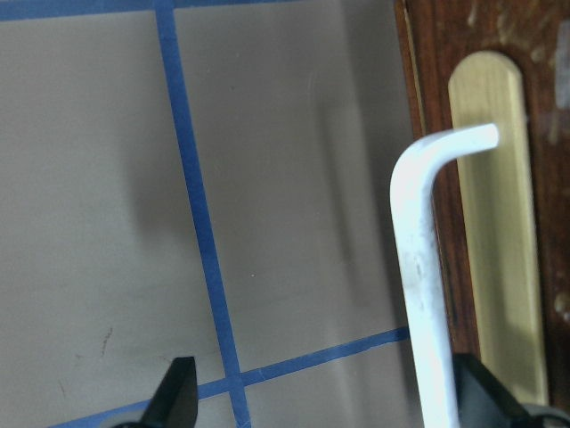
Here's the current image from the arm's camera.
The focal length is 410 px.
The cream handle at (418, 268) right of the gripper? Yes.
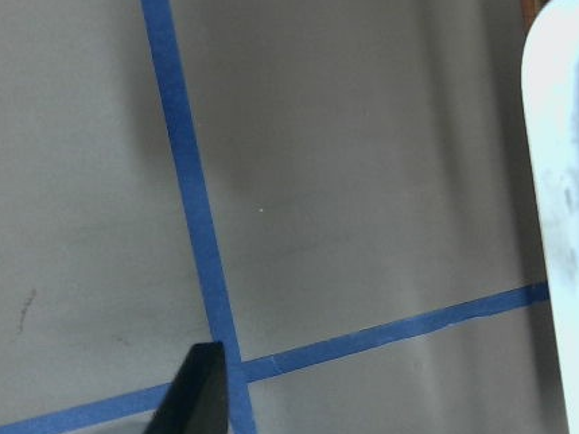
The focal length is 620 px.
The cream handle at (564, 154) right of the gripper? Yes.
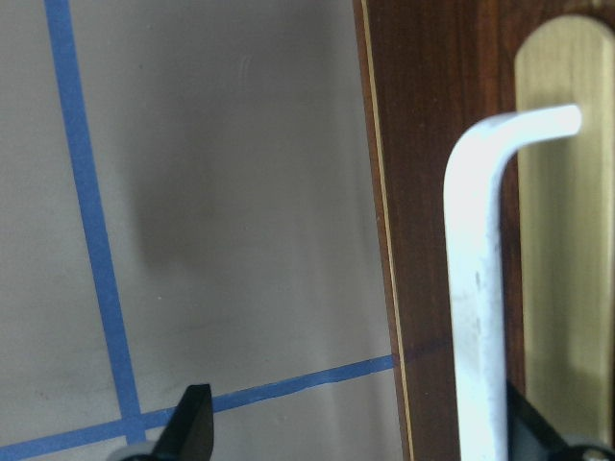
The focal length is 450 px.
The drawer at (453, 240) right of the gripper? Yes.
